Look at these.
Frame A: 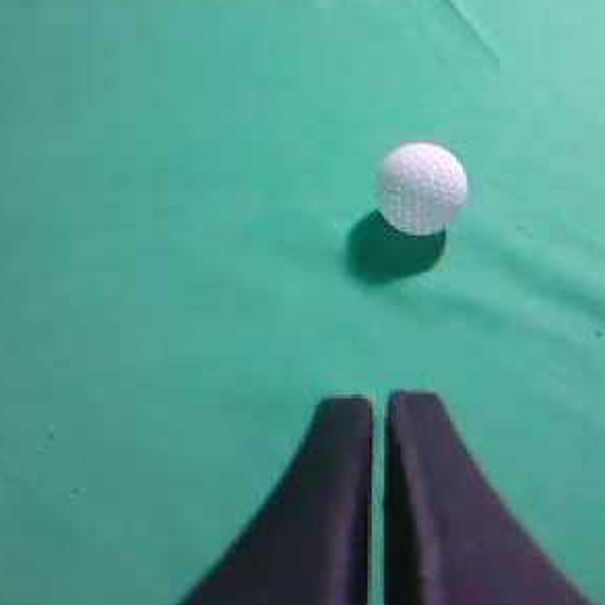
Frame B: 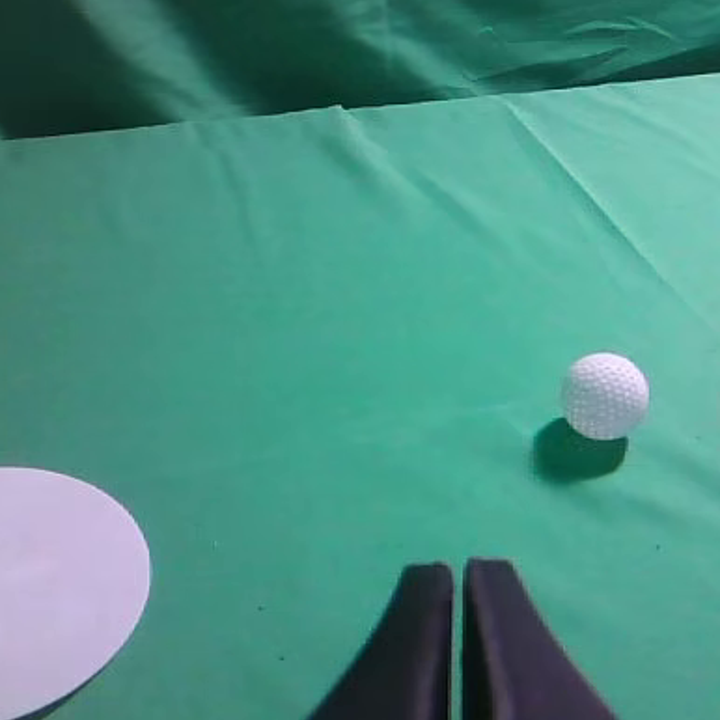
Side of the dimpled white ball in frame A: right.
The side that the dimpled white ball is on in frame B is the right.
